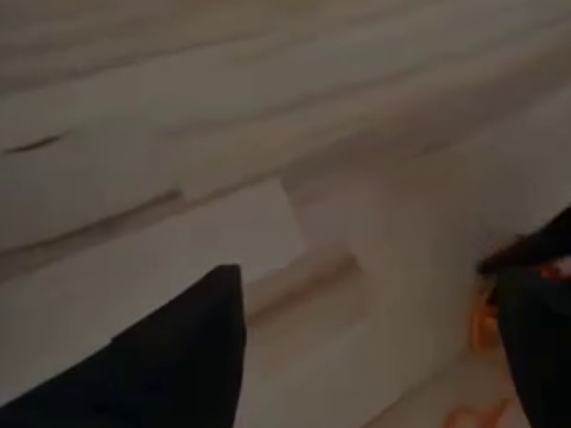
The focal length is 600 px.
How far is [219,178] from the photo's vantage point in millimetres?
284

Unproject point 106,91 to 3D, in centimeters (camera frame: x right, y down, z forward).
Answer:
(-7.7, -5.3, 26.2)

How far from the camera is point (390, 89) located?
0.34 meters

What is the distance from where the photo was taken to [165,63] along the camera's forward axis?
0.28 m

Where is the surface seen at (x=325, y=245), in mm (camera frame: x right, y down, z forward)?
(21, 16, 308)

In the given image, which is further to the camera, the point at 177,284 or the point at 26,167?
the point at 177,284

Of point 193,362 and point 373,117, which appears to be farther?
point 373,117

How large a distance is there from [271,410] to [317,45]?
0.617 ft

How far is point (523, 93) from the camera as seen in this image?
407 millimetres

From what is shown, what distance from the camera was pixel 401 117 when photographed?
0.35 meters

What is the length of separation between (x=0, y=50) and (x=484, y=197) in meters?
0.28

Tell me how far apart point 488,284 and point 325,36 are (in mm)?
179

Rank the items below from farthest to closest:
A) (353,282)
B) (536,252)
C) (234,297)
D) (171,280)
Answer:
(536,252) > (353,282) > (171,280) > (234,297)

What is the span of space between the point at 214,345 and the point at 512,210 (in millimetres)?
339

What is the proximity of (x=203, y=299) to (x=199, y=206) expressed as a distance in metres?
0.19

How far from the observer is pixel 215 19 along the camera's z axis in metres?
0.29

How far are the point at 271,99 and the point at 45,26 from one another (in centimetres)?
10.8

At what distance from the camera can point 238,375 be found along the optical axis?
0.333 ft

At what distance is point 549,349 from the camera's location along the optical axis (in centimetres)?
8.5

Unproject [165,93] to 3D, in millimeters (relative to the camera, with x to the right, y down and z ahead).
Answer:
(-54, -55, 275)

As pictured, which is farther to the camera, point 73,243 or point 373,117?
point 373,117

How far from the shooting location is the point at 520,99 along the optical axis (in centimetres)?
40.4

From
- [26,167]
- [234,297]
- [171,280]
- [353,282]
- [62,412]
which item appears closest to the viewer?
[62,412]
